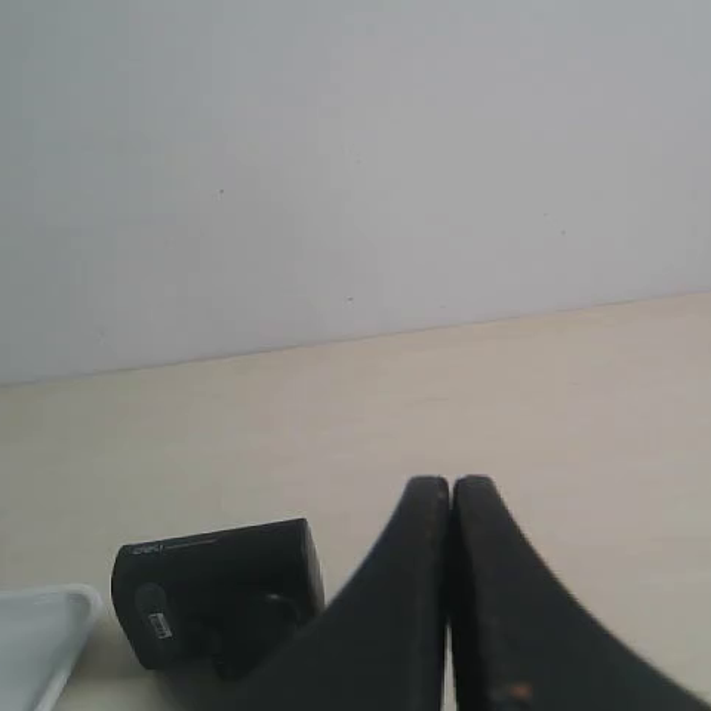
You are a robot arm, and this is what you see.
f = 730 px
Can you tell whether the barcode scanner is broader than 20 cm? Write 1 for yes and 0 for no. 0
